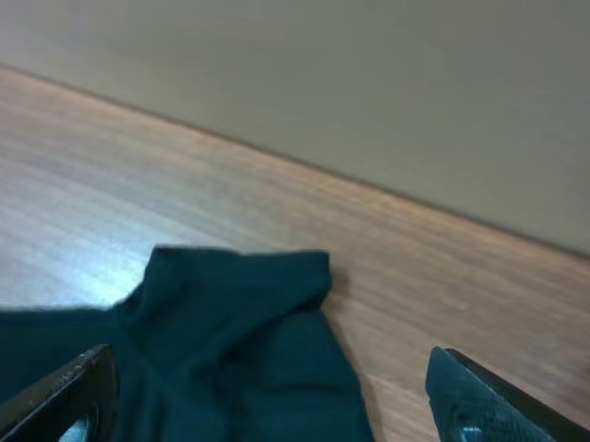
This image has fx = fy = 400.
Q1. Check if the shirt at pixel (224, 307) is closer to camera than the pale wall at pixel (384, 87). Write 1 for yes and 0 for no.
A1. 0

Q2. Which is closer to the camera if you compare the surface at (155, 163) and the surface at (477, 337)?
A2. surface at (477, 337)

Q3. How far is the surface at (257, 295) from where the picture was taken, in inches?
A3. 11.4

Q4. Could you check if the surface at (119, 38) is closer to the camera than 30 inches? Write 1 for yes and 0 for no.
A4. 1

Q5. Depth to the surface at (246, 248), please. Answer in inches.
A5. 12.6

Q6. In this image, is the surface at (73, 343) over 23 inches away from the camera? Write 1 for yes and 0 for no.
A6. 0

